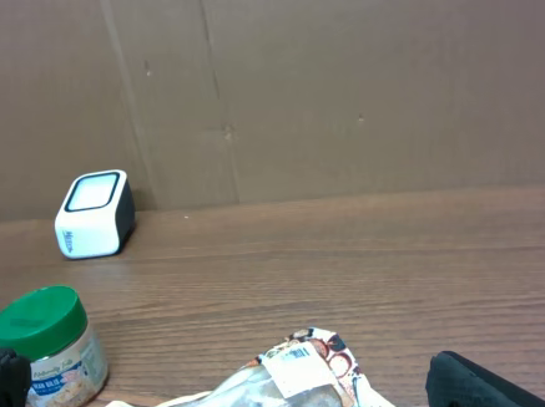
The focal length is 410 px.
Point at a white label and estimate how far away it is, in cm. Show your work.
Location: (298, 369)
Opposite edges: (275, 383), (322, 359)
Size in pixels = sqrt((322 - 275)^2 + (383 - 359)^2) = 53 px
Real size: about 3.7 cm
Distance = focal length * real size / size in pixels = 410 * 3.7 / 53 = 28.6 cm
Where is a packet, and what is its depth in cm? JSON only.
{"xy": [298, 400], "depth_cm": 26.1}
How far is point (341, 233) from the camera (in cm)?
51.3
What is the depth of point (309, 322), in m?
0.374
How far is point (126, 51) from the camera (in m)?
0.583
